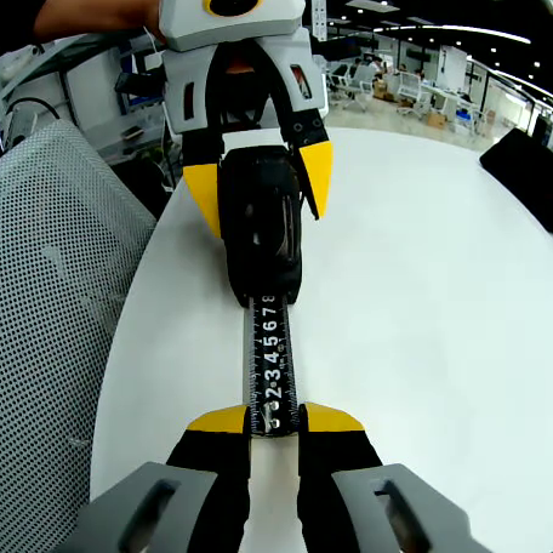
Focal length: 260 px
<question>Planning a pinch grasp on the tape measure: how wide is it (centimeters)?</question>
<answer>2.3 cm</answer>
<question>Along the viewing direction, how far away is the tape measure (centimeters)?</question>
<answer>11.0 cm</answer>
